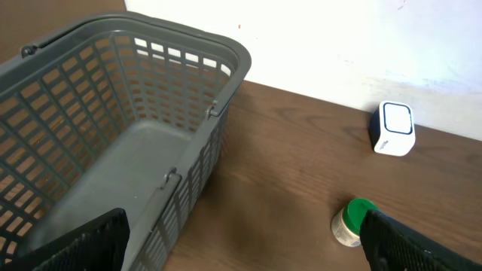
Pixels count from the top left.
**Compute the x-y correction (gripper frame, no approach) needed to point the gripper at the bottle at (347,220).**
Right by 19.0 cm, then down by 26.1 cm

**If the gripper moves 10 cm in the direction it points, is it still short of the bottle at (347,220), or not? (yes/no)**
Yes

